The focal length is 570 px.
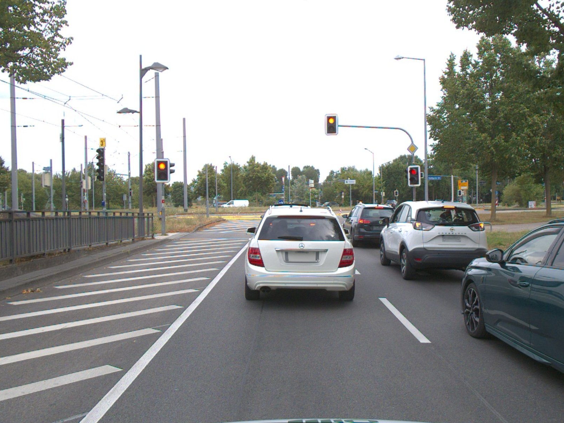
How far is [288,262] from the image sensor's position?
27.4 feet

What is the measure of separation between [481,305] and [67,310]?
568 cm

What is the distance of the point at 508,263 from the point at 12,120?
33.5 meters

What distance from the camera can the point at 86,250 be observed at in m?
14.8

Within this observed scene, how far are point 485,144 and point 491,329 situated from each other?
2884 cm

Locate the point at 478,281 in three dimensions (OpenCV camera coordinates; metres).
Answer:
(2.34, 0.79, 6.70)

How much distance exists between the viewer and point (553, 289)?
16.1ft

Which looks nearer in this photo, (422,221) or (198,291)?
(198,291)

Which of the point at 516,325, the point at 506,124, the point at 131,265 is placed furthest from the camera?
the point at 506,124

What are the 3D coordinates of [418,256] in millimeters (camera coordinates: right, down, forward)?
(2718, 857, 11281)

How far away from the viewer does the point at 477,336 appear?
21.7 feet

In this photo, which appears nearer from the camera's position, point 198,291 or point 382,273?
point 198,291

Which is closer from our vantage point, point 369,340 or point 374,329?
point 369,340

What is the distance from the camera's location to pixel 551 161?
42673 millimetres

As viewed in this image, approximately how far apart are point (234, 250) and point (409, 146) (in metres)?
13.4

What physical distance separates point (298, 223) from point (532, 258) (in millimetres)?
3640

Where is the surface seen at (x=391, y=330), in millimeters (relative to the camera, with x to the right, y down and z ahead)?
(1358, 1410, 7056)

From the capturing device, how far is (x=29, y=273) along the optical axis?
1118 centimetres

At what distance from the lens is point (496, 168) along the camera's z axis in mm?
37028

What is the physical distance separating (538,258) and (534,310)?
21.7 inches

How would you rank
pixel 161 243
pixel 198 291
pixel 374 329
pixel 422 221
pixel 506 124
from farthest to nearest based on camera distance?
pixel 506 124
pixel 161 243
pixel 422 221
pixel 198 291
pixel 374 329

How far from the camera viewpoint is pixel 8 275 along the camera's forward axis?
1028 cm

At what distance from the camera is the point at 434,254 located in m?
11.2
